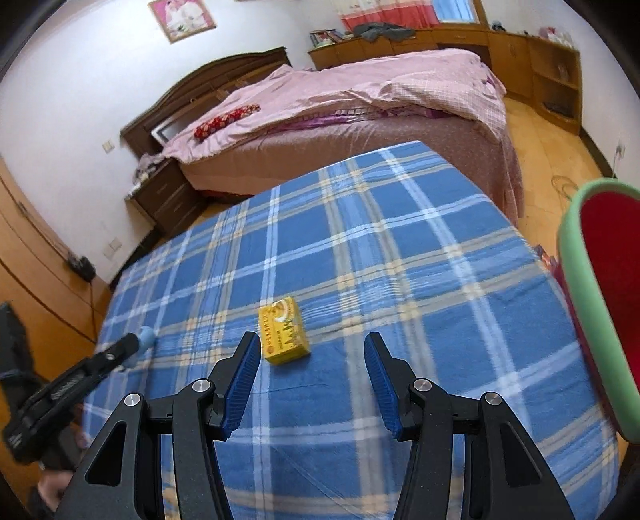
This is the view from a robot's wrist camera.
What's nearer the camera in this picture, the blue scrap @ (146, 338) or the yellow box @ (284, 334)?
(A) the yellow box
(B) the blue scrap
(A)

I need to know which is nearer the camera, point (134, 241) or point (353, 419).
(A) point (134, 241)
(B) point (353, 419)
(B)

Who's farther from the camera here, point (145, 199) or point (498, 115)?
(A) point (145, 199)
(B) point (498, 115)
(A)

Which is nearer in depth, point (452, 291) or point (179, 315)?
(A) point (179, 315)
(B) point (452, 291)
(B)

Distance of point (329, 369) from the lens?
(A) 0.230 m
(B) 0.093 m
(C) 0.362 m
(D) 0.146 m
(D)

